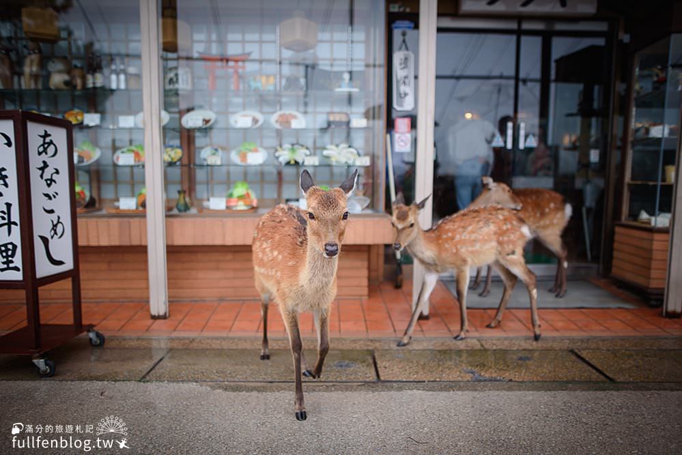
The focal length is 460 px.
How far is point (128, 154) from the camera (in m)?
5.80
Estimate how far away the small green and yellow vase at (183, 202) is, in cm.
555.1
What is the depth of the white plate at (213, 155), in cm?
596.5
